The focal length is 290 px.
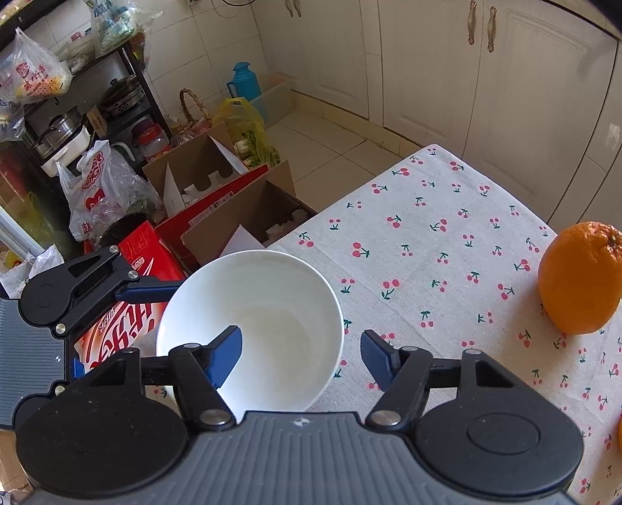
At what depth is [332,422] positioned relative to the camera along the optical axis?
5.4 cm

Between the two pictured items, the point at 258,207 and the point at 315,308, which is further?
the point at 258,207

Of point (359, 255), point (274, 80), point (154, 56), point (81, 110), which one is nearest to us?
point (359, 255)

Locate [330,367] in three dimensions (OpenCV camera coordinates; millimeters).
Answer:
(15, 52, 143)

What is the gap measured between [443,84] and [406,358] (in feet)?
3.143

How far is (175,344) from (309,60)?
1.408 metres

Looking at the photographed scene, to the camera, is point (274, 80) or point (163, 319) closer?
point (163, 319)

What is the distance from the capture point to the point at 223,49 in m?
1.187

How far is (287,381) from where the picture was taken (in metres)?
0.156

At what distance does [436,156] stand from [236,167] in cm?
57.0

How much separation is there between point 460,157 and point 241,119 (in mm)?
834

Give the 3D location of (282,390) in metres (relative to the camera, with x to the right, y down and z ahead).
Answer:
(-0.011, 0.070, 0.153)

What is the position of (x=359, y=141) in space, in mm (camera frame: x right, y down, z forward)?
(263, -567, 1213)

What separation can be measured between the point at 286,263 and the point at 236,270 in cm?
3.2

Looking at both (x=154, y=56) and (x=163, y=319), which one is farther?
(x=154, y=56)

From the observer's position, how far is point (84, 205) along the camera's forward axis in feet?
2.816

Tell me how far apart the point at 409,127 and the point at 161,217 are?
0.962m

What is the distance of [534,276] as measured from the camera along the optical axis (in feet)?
0.632

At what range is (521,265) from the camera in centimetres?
20.0

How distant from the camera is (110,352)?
37.3 cm

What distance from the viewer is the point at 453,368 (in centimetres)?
8.1

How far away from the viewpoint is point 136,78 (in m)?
0.908

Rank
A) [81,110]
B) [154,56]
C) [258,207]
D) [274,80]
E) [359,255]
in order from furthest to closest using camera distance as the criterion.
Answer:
[274,80] → [154,56] → [81,110] → [258,207] → [359,255]
